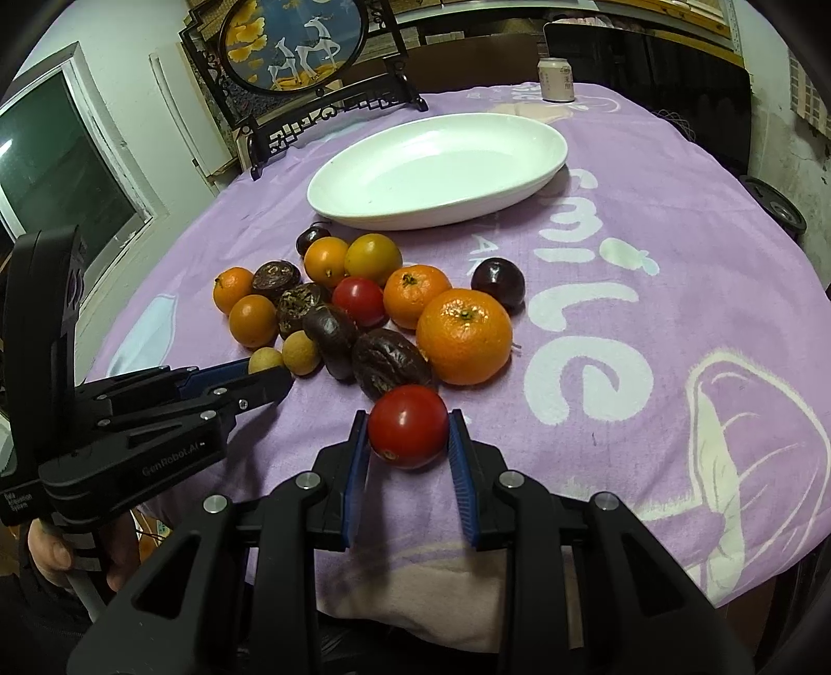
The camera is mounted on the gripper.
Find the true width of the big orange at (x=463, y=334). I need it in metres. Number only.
0.042

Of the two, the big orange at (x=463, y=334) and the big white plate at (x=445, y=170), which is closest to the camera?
big orange

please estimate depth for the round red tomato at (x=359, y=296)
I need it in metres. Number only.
0.181

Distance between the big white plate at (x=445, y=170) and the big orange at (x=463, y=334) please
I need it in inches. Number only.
9.2

